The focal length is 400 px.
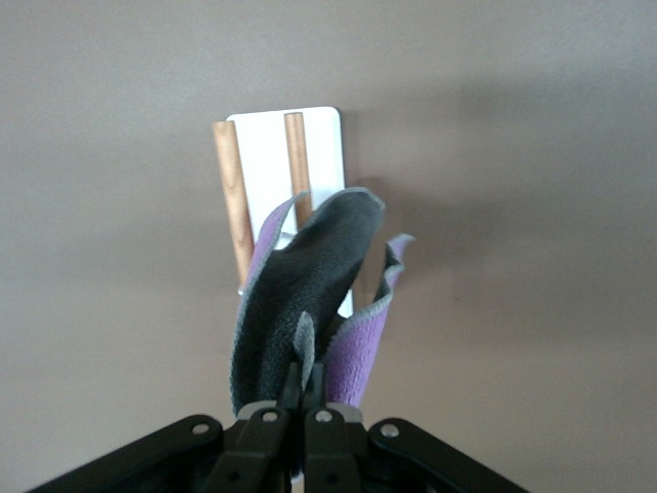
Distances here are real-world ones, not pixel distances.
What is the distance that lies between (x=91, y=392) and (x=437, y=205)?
48.7 centimetres

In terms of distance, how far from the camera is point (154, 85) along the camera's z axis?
0.37 meters

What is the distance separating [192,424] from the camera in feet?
0.36

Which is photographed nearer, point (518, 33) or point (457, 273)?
point (518, 33)

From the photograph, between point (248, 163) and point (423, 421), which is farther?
point (423, 421)

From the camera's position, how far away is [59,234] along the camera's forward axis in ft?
1.41

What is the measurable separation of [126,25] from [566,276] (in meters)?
0.48

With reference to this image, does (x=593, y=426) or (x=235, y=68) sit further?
(x=593, y=426)

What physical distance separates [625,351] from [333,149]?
1.271ft

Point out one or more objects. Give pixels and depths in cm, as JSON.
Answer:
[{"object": "rods", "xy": [232, 190], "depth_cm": 26.4}, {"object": "towel", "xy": [307, 277], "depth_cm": 19.0}, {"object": "plate", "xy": [323, 143], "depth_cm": 36.7}]

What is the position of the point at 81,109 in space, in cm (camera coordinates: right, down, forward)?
(-24.1, -13.6, 37.9)

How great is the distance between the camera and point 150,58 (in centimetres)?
35.9

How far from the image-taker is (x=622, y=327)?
423mm

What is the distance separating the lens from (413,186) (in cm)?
38.5

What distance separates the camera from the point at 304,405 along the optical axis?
12.8 centimetres

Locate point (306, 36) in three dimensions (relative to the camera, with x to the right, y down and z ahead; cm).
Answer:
(-2.2, -18.6, 34.3)

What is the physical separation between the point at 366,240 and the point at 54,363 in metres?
0.48

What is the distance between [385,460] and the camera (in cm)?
10.5
